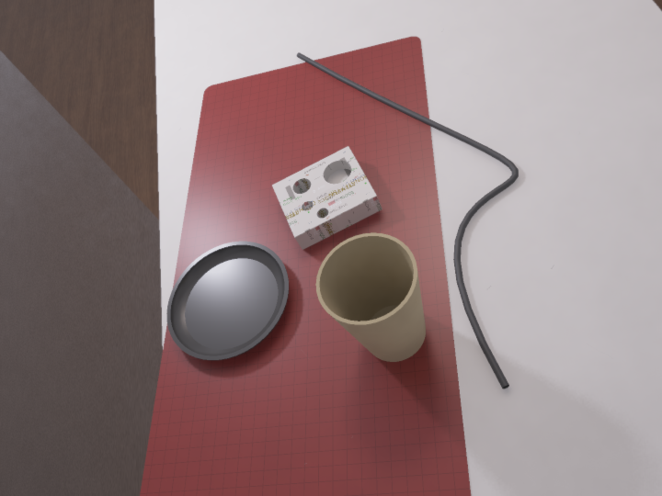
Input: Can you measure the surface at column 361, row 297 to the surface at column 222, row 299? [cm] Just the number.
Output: 17
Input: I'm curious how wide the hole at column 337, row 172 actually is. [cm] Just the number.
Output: 3
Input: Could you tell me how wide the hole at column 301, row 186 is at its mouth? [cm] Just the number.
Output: 2
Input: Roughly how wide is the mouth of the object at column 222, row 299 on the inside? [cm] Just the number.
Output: 13
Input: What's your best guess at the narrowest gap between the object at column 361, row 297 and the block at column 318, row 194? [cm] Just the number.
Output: 10
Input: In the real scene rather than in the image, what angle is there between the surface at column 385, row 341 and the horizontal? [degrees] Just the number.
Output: 83
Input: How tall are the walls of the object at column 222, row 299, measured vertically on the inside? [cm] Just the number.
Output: 1
